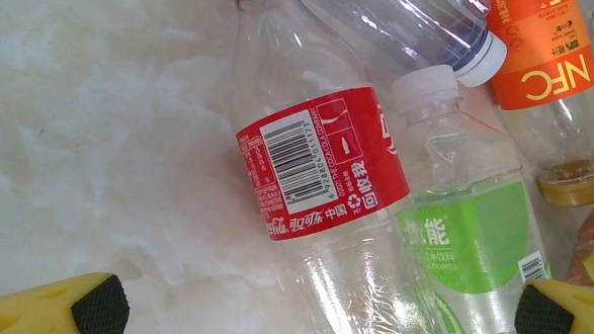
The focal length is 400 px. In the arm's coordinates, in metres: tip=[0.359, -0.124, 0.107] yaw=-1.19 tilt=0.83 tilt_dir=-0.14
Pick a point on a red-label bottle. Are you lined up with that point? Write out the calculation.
Red-label bottle: pixel (318, 162)
Going straight down, the gripper lands at: (218, 274)
Offset right in the picture ~ 0.016 m
Offset up in the picture ~ 0.041 m
Picture right, in the arm's axes = (cos(yaw), sin(yaw)) = (cos(-1.19), sin(-1.19)) = (0.372, -0.928)
Picture up, in the arm's axes = (-sin(yaw), cos(yaw)) = (0.928, 0.372)
Move = offset right * picture right + offset up * picture up = 0.016 * (0.372, -0.928) + 0.041 * (0.928, 0.372) = (0.044, 0.000) m
New position = tip + move = (0.359, -0.124) + (0.044, 0.000) = (0.403, -0.124) m
Distance to move = sqrt(0.044**2 + 0.000**2) = 0.044 m
Lined up (within 0.02 m)? 0.044 >= 0.02, so no
